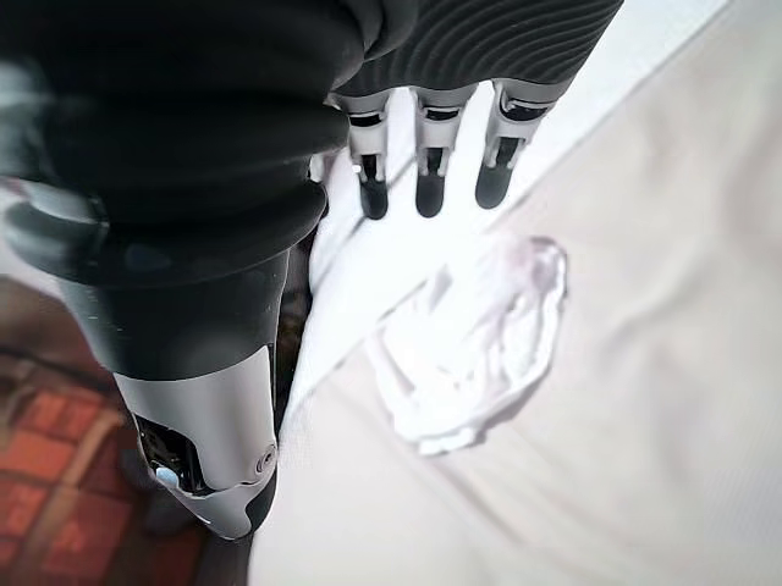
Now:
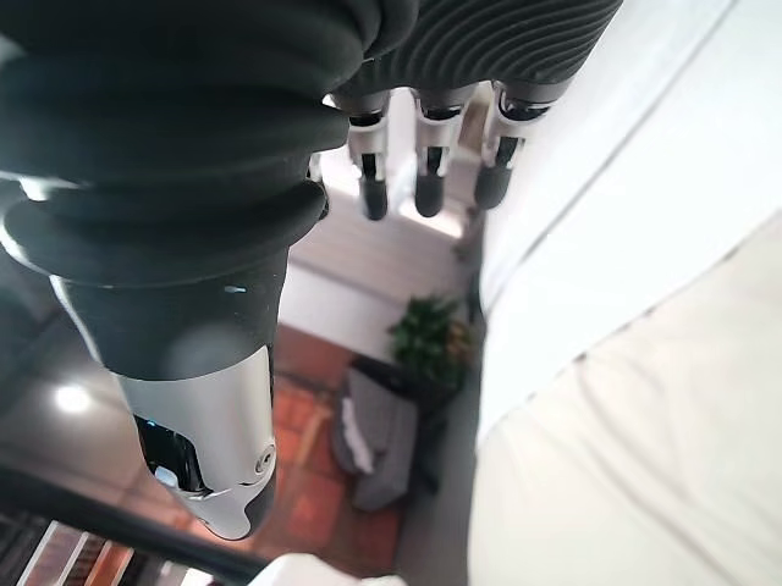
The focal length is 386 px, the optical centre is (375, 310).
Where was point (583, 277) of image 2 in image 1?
[405, 242]
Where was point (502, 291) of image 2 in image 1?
[330, 268]
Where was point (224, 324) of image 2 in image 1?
on the gripper
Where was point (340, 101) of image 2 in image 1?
on the gripper
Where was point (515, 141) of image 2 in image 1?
on the gripper
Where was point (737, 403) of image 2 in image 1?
[540, 341]
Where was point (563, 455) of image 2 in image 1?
[369, 426]
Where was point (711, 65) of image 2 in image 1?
hidden
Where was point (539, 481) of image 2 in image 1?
[342, 460]
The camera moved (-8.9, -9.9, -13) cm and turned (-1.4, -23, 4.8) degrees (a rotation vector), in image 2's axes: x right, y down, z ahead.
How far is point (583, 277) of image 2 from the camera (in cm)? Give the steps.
In image 1: (405, 242)
Lens distortion: small
Corrected for the turn = (405, 242) rotated by (1.4, 23, -4.8) degrees = (568, 214)
Parallax in y = 214 - 277 = -63 px
Pixels from centre = 214 - 310 = -96 px
Depth = (focal length * move down - pixels from centre * move ahead) / parallax = (386 * (-9.9) - (-96) * (-13)) / (-63) = (-3821.4 - 1248) / (-63) = -5069.4 / (-63) = 80.5 cm
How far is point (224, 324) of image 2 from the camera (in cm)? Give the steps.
In image 1: it moves with the camera, so can't triangulate
Estimated depth ~ 6.5 cm
